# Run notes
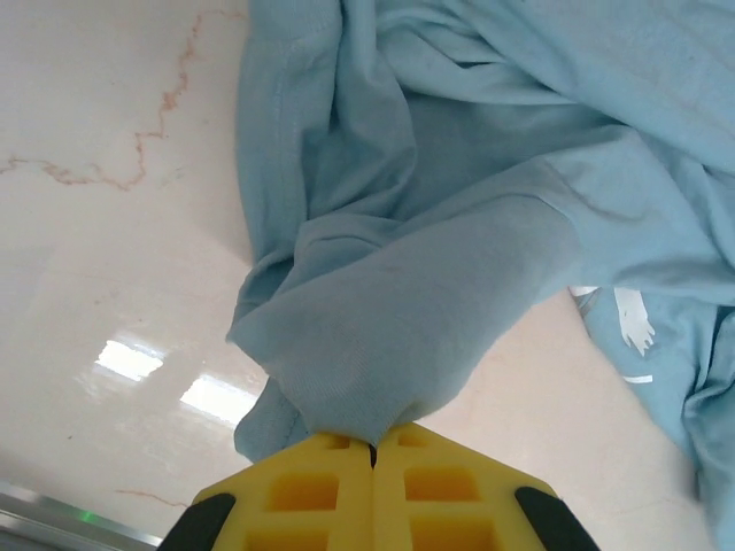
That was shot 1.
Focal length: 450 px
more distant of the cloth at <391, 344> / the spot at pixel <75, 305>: the spot at pixel <75, 305>
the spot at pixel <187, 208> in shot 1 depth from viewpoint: 209 mm
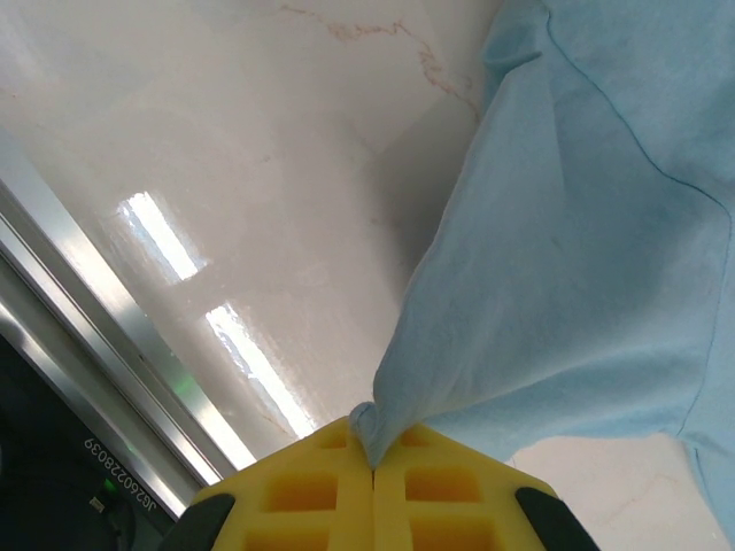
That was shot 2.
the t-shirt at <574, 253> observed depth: 189 mm
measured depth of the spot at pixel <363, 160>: 169 mm
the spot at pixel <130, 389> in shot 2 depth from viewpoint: 183 mm
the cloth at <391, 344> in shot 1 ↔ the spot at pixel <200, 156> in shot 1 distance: 153 mm
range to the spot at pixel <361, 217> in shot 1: 194 mm
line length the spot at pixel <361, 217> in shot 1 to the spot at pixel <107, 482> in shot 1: 181 mm
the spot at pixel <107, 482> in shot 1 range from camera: 220 mm
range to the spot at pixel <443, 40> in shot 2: 161 mm
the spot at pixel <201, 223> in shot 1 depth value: 212 mm
